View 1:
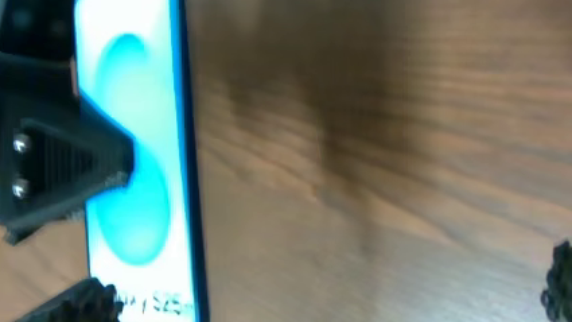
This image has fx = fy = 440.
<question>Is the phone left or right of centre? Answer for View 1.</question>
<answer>left</answer>
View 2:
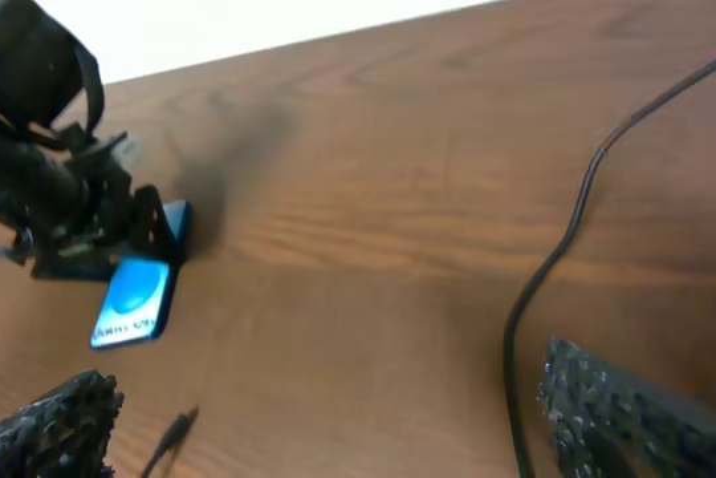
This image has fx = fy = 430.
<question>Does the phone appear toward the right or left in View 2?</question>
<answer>left</answer>
